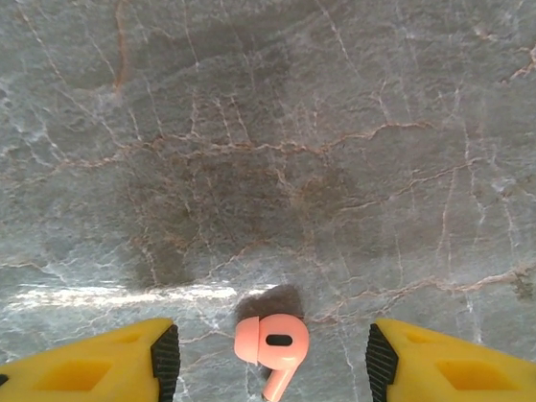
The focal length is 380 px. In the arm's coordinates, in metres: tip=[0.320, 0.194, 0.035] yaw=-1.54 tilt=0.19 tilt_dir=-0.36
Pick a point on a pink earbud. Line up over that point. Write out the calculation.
Pink earbud: pixel (273, 342)
Spot straight below the gripper: (268, 292)
Gap right in the picture ≈ 0.000 m
Gap up in the picture ≈ -0.008 m
Picture right, in the arm's axes = (cos(yaw), sin(yaw)) = (cos(-1.54), sin(-1.54)) = (0.031, -1.000)
Picture up, in the arm's axes = (-sin(yaw), cos(yaw)) = (1.000, 0.031)
Move = gap right * picture right + gap up * picture up = 0.000 * (0.031, -1.000) + (-0.008) * (1.000, 0.031) = (-0.008, 0.000) m
New position = tip + move = (0.320, 0.194) + (-0.008, 0.000) = (0.312, 0.194) m
Length of the move = sqrt((-0.008)^2 + 0.000^2) = 0.008 m
Lined up before moving (within 0.02 m)? 0.008 < 0.02, so yes
